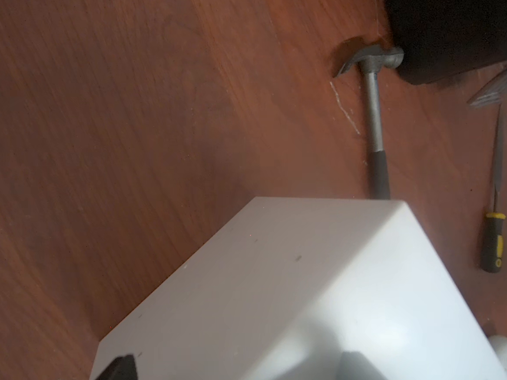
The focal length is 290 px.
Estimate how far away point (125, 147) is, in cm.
21.0
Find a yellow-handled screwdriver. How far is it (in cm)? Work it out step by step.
Location: (494, 220)
Endpoints: (490, 272), (503, 103)
Size in the image = sqrt((503 - 490)^2 + (272 - 103)^2) = 169 px
Actual size ≈ 18.0 cm
Depth = focal length * actual size / size in the image = 290 * 18.0 / 169 = 30.9 cm
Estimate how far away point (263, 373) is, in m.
0.097
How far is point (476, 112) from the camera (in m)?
0.320
